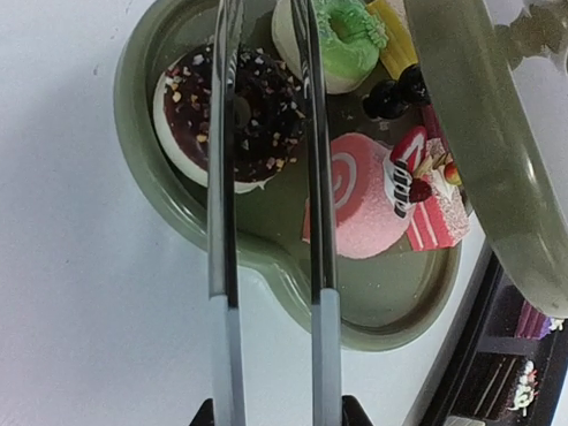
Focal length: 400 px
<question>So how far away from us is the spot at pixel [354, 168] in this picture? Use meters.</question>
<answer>0.185 m from the camera.</answer>
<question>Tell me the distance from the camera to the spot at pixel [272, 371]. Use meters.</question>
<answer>I'd say 0.187 m.</answer>
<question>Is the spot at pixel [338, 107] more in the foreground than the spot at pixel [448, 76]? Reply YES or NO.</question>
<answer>NO.</answer>
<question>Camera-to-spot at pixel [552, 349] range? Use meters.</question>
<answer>It's 0.398 m away.</answer>
